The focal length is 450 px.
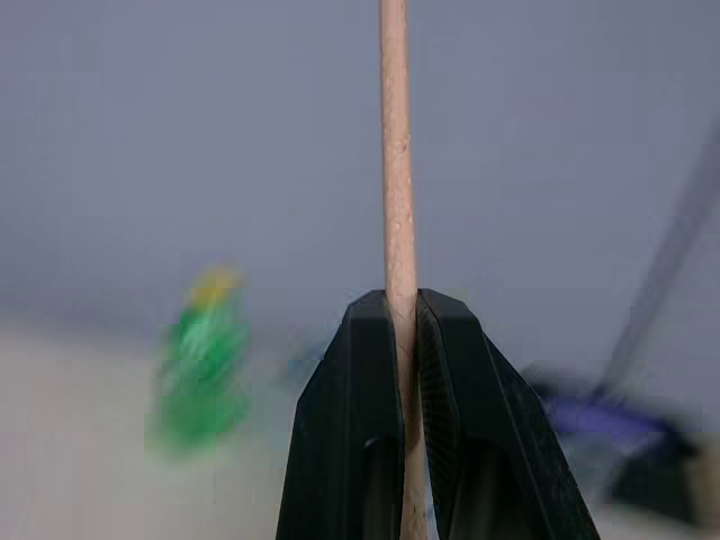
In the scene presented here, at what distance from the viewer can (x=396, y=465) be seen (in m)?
0.06

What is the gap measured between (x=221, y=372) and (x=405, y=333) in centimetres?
33.3

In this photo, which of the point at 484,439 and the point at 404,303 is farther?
the point at 404,303

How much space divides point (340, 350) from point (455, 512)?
29 millimetres

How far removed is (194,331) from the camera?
0.37 meters

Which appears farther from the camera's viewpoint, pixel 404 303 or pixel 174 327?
pixel 174 327

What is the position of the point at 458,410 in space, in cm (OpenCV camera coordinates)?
(1.4, 2.0, 6.3)

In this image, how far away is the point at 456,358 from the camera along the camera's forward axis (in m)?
0.07

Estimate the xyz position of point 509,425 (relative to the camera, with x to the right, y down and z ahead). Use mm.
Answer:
(21, 21, 61)

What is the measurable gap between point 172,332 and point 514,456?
14.39 inches

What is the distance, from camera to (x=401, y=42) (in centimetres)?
10.6

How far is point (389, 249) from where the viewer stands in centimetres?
9.7

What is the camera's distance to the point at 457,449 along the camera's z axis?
6.1 centimetres

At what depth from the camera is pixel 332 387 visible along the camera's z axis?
0.07 metres

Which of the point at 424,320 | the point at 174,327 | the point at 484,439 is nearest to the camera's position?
the point at 484,439

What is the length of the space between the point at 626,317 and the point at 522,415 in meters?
0.78

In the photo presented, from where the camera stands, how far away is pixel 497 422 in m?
0.06

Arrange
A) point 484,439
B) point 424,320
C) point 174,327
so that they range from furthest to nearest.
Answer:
point 174,327 → point 424,320 → point 484,439

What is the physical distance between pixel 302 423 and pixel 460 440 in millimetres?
23

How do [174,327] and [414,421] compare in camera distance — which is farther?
[174,327]

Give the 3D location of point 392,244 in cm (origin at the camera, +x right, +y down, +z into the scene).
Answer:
(0.7, -0.6, 9.7)

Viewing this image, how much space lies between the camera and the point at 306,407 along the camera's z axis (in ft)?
0.22
